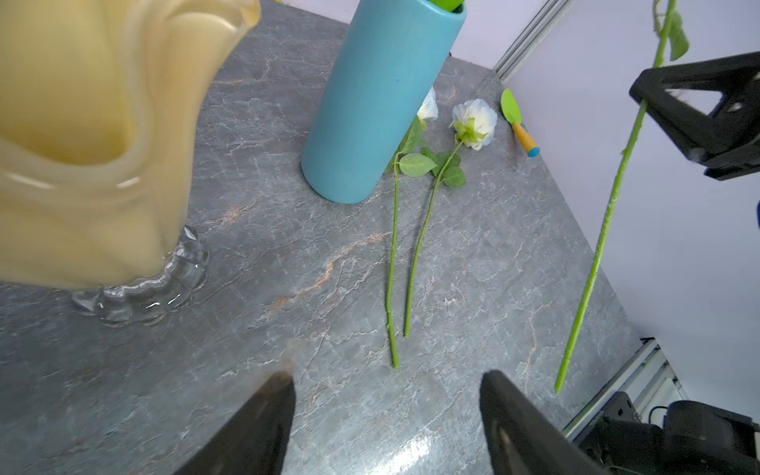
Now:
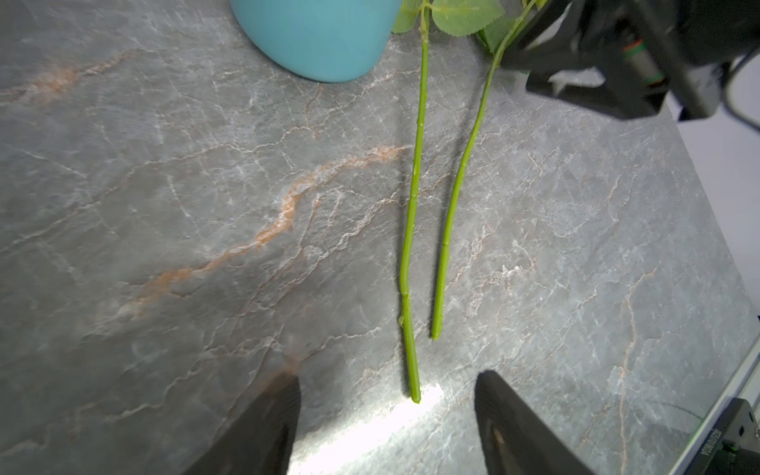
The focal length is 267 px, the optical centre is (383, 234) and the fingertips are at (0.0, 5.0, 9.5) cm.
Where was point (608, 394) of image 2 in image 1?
[516, 378]
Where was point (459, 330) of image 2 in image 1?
[419, 333]
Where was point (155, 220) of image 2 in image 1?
[273, 275]
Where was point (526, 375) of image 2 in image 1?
[461, 362]
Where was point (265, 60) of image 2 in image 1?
[316, 195]
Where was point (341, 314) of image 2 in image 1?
[357, 322]
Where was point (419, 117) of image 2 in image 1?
[394, 216]
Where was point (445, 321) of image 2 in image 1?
[412, 328]
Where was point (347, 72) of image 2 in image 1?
[358, 198]
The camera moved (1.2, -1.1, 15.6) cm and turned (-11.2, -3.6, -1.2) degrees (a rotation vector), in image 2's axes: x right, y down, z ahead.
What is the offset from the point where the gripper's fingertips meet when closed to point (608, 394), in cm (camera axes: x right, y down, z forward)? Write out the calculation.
Match in image 1: (516, 378)
Lens distortion: small
Corrected for the turn = (516, 378) rotated by (11.2, 3.6, 1.2) degrees = (523, 322)
Disparity in x = 523 - 608 = -85 px
Pixels from centre = 523 - 383 = 140 px
Depth = (focal length * move right - pixels from centre * move ahead) / disparity = (267 * 1.2 - 140 * 15.6) / (-85) = (320.4 - 2184) / (-85) = -1863.6 / (-85) = 21.9 cm
Right of the camera ~ 18.5 cm
Down from the camera ~ 12.4 cm
Offset = (right, down, depth) - fingertips = (18.5, 12.4, 21.9) - (0.0, 5.0, 9.5) = (18.5, 7.4, 12.4) cm
Between the fingers? no
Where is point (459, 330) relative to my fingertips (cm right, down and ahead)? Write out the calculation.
Match in image 1: (419, 333)
Lens distortion: small, but non-square pixels can throw off triangulation
Estimated depth ~ 17.8 cm
Right of the camera ~ 5.1 cm
Down from the camera ~ 6.0 cm
Offset = (right, down, depth) - fingertips = (5.1, 6.0, 17.8) - (0.0, 5.0, 9.5) = (5.1, 1.0, 8.3) cm
Between the fingers? no
